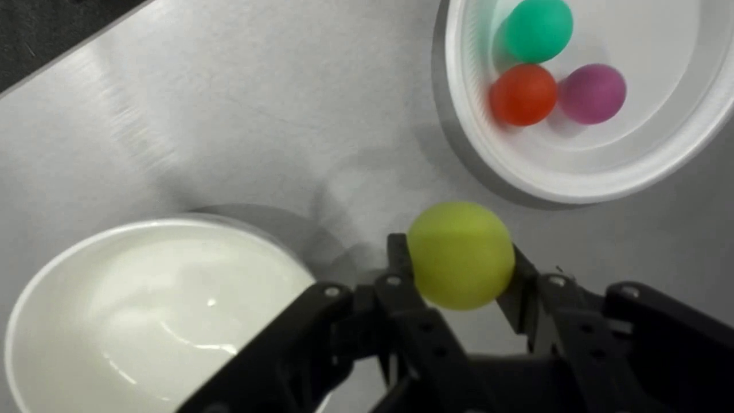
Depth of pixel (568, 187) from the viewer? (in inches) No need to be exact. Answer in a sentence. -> From the look of it, pixel (568, 187) is 12 inches from the camera.
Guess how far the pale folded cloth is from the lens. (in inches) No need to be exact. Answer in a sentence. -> I can't see the pale folded cloth here.
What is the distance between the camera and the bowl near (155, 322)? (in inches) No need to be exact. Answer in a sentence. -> From the look of it, the bowl near (155, 322) is 11 inches from the camera.
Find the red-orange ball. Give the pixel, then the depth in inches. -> (524, 94), 10 inches
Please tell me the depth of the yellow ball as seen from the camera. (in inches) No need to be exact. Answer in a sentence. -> From the lens, the yellow ball is about 6 inches away.
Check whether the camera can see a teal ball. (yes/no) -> Yes.
